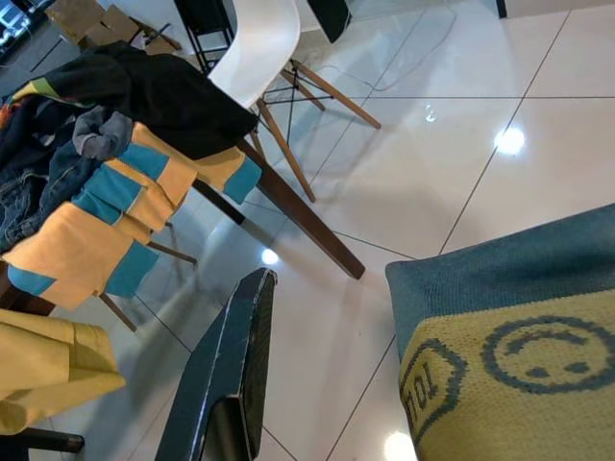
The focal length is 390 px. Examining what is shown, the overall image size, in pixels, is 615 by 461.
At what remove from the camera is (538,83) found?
3.516 ft

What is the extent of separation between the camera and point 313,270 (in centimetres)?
116.1

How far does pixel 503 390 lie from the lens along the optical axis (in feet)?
0.31

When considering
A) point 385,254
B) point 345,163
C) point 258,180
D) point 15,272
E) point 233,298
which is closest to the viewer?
point 233,298

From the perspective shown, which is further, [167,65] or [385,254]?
[385,254]

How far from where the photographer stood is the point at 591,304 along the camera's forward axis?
10.3 cm

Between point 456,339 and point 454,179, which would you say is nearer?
point 456,339

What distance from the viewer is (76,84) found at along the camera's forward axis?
1.755ft

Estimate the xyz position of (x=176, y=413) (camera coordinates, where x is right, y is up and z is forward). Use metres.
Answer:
(-0.026, -0.035, 0.074)

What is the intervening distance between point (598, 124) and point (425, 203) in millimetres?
433

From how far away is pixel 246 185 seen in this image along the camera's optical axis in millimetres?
708

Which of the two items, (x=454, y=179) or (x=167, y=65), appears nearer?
(x=167, y=65)

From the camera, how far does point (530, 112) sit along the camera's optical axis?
103.6 centimetres

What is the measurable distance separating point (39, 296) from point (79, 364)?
152 millimetres

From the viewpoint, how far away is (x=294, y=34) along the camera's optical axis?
100.4 centimetres

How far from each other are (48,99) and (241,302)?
2.093 feet

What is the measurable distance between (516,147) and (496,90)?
23.6cm

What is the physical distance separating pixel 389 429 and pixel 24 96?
881 mm

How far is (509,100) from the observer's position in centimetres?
109.4

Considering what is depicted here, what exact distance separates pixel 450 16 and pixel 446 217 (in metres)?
0.87

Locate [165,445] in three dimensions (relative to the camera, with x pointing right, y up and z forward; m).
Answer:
(-0.027, -0.039, 0.071)

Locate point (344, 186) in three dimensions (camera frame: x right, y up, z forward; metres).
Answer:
(0.105, 0.140, 1.262)

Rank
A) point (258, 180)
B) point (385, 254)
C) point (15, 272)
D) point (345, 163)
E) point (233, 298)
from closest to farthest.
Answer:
point (233, 298) < point (15, 272) < point (258, 180) < point (385, 254) < point (345, 163)
